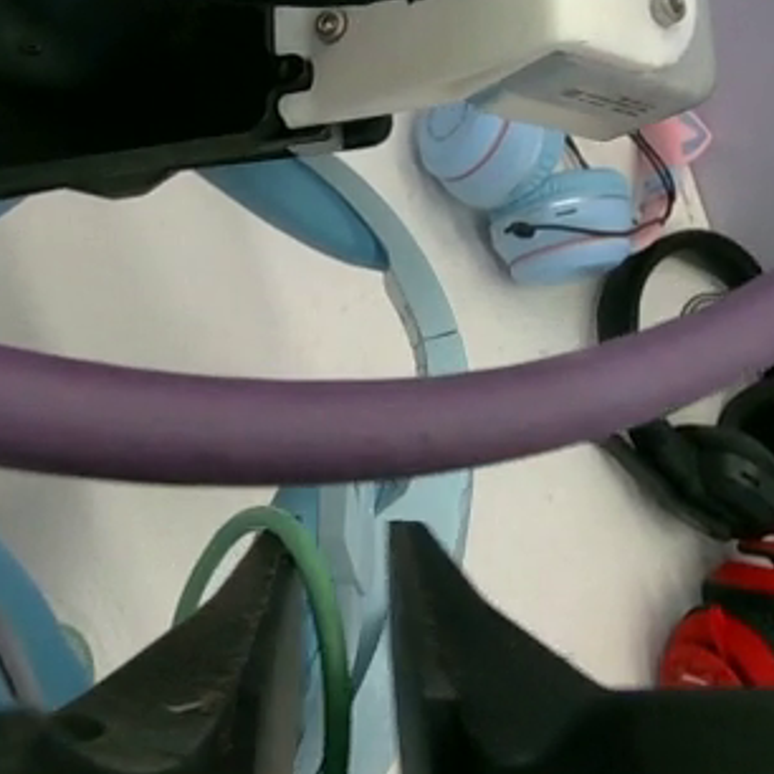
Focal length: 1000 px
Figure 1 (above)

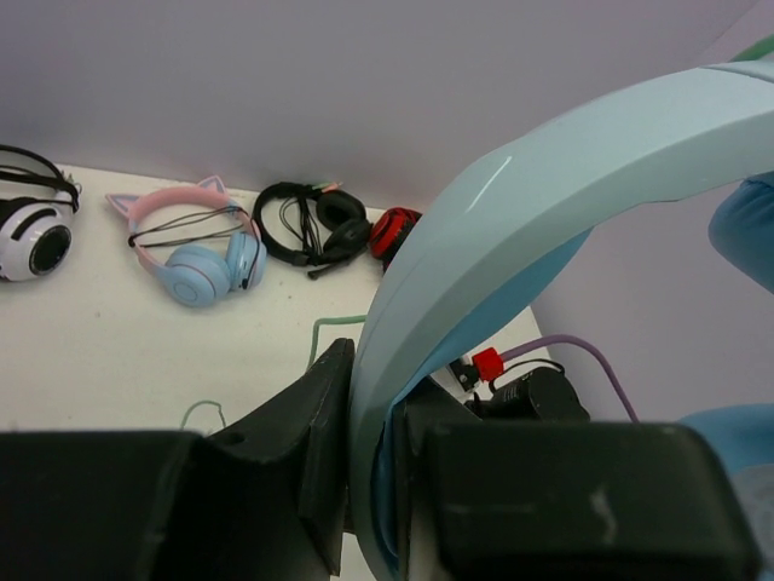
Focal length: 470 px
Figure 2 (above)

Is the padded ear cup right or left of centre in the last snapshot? Left
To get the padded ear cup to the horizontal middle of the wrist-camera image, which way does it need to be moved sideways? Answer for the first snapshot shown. Left
